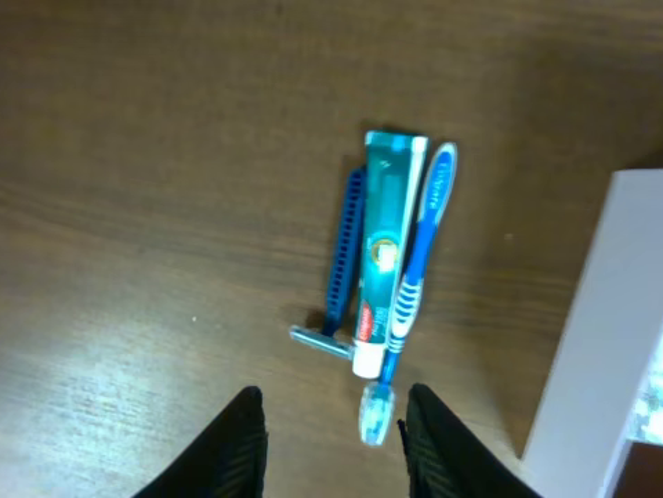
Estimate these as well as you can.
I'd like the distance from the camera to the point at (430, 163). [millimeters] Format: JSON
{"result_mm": 267}
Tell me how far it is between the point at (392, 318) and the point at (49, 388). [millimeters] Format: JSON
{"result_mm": 274}
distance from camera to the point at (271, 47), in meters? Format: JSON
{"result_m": 0.276}
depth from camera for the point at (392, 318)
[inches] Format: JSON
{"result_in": 10.7}
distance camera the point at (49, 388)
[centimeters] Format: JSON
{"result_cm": 34.7}
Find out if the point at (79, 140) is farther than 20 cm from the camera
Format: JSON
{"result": true}
